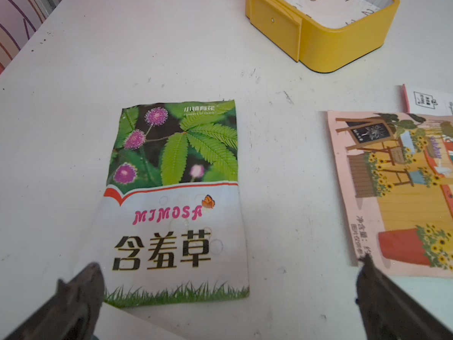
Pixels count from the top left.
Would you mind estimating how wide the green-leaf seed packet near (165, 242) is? Something like 4 in.
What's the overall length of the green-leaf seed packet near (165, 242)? Roughly 6 in.
